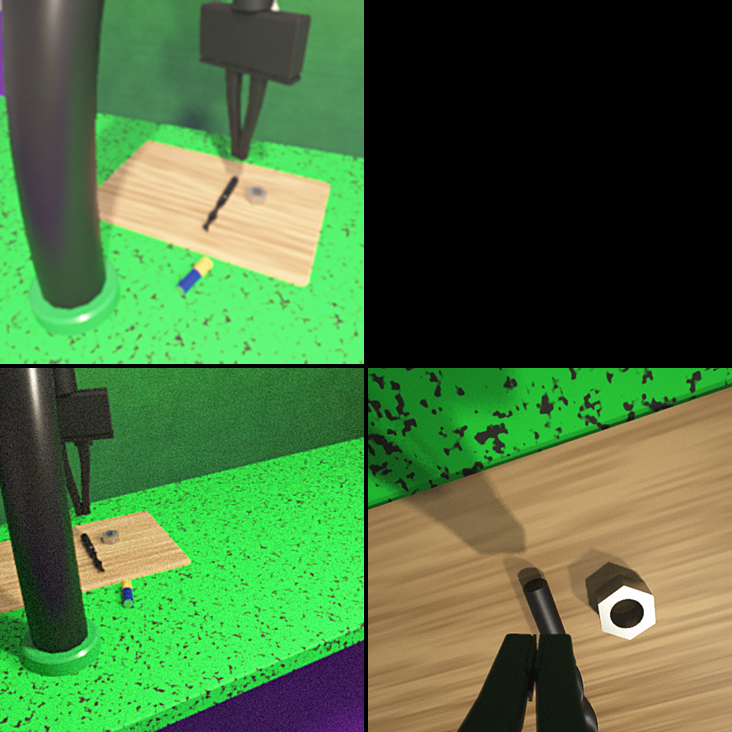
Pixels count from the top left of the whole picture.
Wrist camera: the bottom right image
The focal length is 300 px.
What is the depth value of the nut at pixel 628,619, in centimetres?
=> 14.7 centimetres
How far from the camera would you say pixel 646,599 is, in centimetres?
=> 13.5 centimetres
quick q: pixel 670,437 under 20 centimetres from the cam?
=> yes
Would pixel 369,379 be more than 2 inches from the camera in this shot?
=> yes
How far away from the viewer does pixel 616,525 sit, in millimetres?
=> 137 millimetres
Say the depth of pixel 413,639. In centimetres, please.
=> 16.3 centimetres
